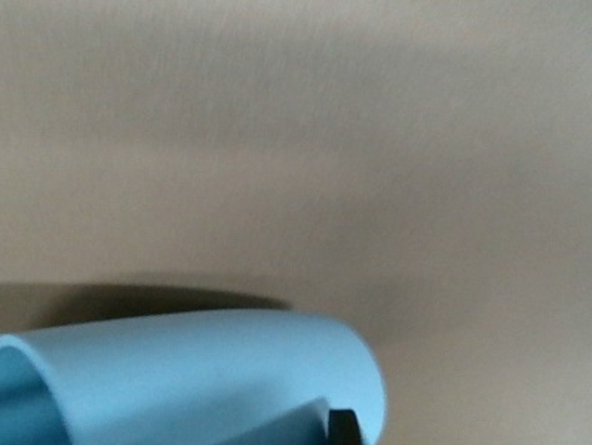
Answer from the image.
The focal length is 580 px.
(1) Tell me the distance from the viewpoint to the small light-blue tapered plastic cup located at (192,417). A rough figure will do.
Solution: 13 cm
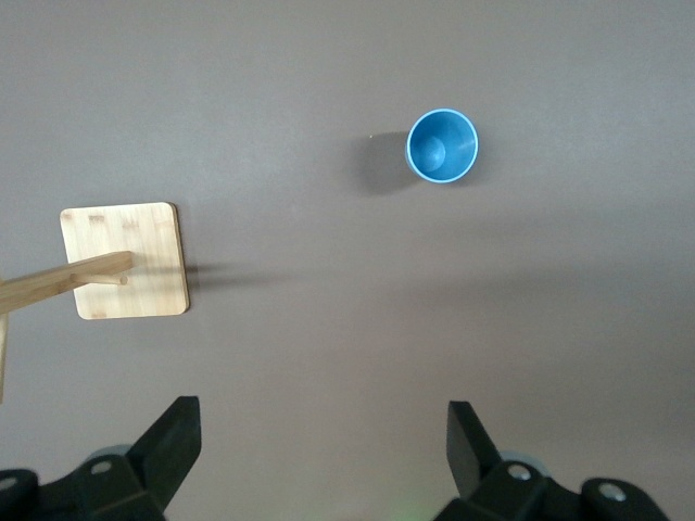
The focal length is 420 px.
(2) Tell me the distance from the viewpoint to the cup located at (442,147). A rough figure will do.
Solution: 56 cm
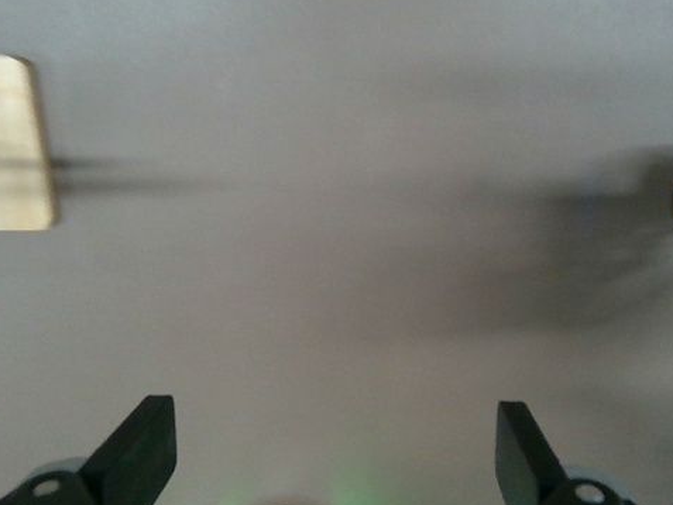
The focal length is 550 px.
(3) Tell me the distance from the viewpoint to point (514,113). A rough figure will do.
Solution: 52 cm
